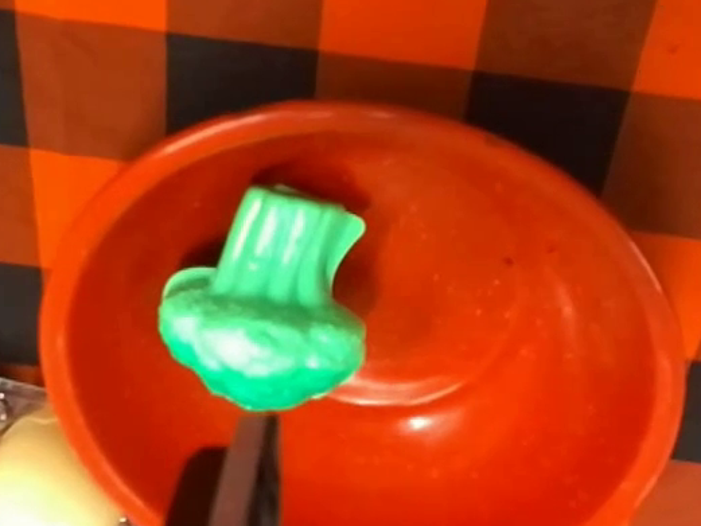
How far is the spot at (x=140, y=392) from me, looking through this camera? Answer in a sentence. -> I'd estimate 28.3 cm.
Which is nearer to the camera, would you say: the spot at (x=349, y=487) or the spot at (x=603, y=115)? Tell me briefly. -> The spot at (x=603, y=115).
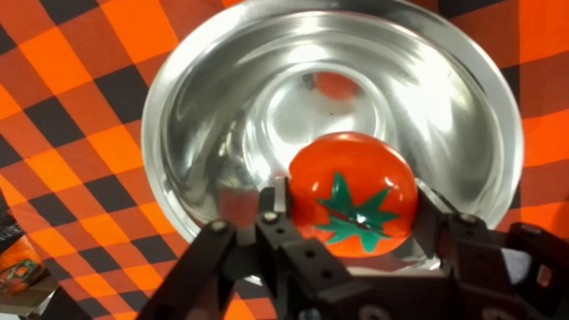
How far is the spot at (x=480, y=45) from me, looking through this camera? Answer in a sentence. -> I'd estimate 20.4 cm.
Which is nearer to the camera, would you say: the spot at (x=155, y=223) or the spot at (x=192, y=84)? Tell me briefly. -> The spot at (x=192, y=84).
